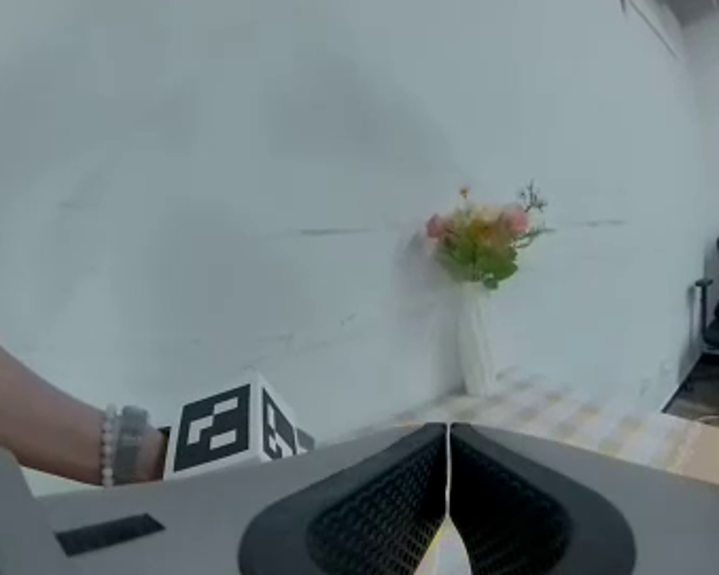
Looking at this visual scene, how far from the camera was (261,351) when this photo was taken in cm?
46.0

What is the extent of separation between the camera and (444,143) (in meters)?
0.521

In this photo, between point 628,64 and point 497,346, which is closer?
point 497,346

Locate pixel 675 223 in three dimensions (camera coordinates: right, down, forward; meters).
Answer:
(1.437, -0.286, 0.989)

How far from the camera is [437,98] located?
0.504 meters

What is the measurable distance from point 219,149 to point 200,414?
0.335 metres

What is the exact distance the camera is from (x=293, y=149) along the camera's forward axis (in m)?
0.440

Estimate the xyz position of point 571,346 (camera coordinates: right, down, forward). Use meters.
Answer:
(0.553, 0.172, 0.721)

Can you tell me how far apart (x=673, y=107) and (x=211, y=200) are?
1930 millimetres

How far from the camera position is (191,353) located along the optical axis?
1.402ft

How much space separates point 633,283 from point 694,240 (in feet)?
3.214

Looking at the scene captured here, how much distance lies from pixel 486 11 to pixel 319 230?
600mm

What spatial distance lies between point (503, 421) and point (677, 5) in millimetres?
2873

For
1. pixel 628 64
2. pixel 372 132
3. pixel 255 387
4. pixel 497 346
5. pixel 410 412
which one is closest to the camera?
pixel 255 387

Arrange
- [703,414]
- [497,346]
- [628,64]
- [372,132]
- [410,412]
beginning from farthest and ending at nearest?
[703,414]
[628,64]
[497,346]
[410,412]
[372,132]

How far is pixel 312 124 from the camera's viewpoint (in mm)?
444

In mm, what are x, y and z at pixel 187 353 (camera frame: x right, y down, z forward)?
(-228, 86, 425)

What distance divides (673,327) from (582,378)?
0.937 m

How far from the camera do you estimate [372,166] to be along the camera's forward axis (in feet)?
1.582

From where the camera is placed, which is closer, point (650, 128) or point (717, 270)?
point (650, 128)

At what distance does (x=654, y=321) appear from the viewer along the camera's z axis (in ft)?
3.130

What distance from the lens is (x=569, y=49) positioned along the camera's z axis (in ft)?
2.018
